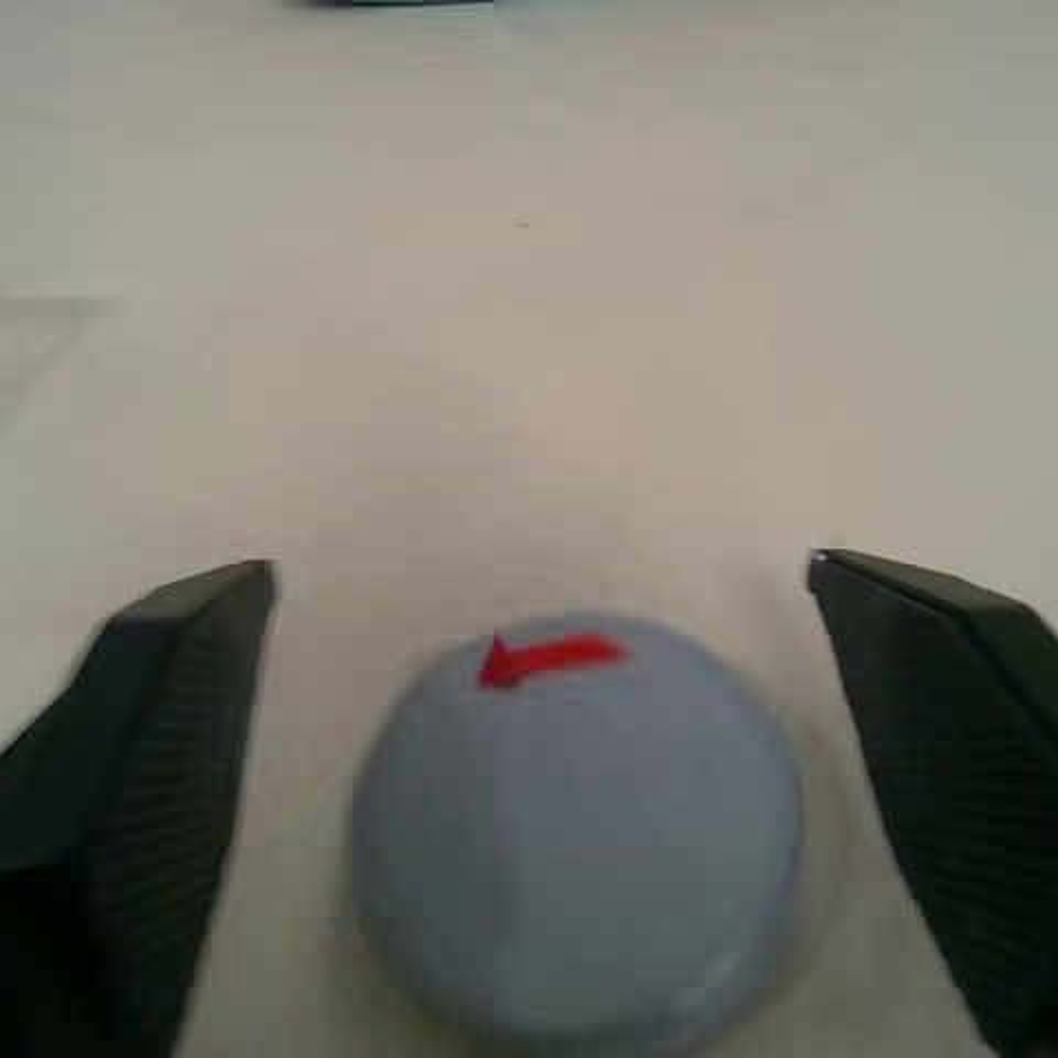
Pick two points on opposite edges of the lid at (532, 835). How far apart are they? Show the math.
True size ~ 4.8 cm
Edges: (351, 835), (805, 835)
Apparent size = 805 - 351 = 454 px
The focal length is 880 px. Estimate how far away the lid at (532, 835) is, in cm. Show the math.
Depth = focal length * true size / apparent size = 880 * 4.8 / 454 = 9.3 cm
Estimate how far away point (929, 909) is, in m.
0.076
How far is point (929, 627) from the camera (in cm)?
7.6
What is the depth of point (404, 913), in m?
0.087
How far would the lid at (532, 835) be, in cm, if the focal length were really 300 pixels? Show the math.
Depth = focal length * true size / apparent size = 300 * 4.8 / 454 = 3.2 cm
